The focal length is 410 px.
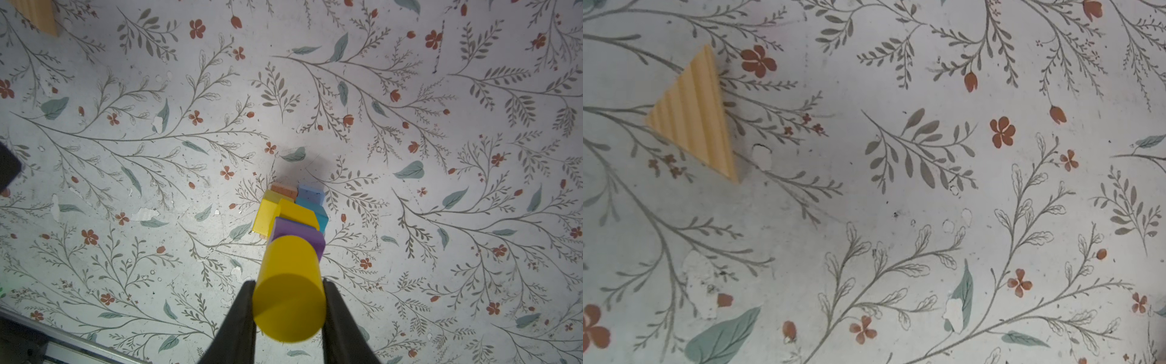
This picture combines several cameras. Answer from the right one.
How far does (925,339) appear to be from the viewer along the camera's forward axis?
0.197 m

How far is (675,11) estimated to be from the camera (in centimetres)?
20.9

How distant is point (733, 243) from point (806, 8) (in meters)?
0.112

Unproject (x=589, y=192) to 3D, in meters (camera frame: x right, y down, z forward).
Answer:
(-0.112, 0.006, 0.190)

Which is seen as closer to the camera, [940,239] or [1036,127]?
[940,239]

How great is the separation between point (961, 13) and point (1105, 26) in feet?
0.329

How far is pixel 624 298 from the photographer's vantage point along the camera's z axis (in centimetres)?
18.4

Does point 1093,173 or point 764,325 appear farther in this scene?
point 1093,173

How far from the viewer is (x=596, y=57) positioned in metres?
0.201

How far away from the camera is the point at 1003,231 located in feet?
0.701

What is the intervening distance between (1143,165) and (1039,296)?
11.0 centimetres

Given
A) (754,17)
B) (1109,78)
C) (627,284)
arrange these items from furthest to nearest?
(1109,78)
(754,17)
(627,284)

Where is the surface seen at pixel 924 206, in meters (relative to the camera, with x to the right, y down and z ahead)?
(0.026, 0.012, 0.210)

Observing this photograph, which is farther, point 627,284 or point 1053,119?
point 1053,119

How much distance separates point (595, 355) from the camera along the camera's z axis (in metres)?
0.178

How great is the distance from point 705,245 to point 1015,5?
0.205 m

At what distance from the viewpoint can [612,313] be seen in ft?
0.597

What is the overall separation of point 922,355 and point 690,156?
0.445 feet

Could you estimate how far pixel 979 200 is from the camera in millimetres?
215

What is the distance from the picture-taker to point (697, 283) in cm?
18.8

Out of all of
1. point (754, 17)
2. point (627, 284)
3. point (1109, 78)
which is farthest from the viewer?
point (1109, 78)

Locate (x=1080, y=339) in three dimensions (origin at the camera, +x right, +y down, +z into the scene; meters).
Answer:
(0.118, 0.084, 0.208)

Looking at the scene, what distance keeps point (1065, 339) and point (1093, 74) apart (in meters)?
0.154
